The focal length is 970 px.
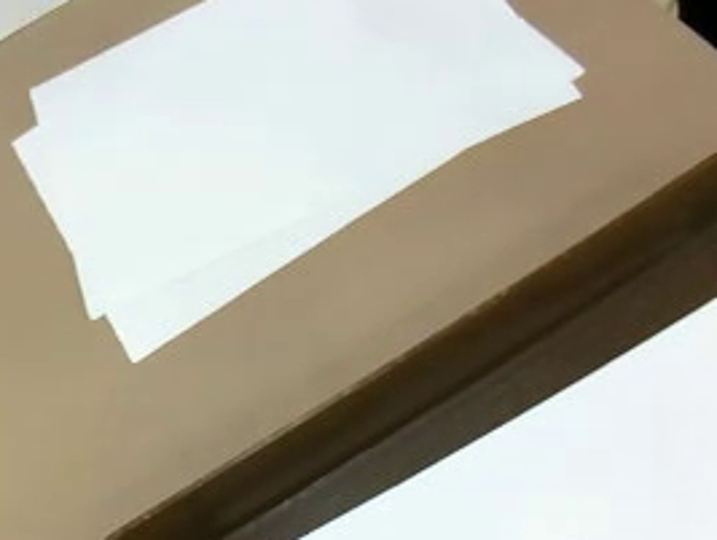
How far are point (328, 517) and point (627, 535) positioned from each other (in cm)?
13.0

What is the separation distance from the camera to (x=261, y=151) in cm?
55.2

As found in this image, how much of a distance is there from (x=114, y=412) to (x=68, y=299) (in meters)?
0.08

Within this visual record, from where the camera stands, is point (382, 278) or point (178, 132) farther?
point (178, 132)

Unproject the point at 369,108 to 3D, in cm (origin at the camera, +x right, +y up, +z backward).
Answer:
(0.8, 9.2, -55.2)

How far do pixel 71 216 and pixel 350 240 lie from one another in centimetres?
17.6

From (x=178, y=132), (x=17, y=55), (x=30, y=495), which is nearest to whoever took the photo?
(x=30, y=495)

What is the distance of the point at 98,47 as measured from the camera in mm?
642

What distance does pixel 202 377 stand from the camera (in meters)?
0.48

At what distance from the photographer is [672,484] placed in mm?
393

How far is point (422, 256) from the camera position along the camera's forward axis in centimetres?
49.0

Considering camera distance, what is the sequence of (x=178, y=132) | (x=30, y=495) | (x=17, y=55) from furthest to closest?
(x=17, y=55)
(x=178, y=132)
(x=30, y=495)

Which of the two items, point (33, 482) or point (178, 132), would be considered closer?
point (33, 482)

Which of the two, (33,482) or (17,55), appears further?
(17,55)

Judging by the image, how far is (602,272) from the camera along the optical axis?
444mm

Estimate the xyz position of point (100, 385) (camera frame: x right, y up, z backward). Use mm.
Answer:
(-134, -60, -491)

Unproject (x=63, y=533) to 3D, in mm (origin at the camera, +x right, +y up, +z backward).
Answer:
(-143, -129, -447)

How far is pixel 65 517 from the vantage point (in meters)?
0.45

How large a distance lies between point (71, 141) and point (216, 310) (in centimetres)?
17.8

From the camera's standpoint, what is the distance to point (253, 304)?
49.7 centimetres

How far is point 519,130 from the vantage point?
0.52 meters

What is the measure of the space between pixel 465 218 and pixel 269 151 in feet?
0.41

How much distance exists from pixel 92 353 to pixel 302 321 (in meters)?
0.12
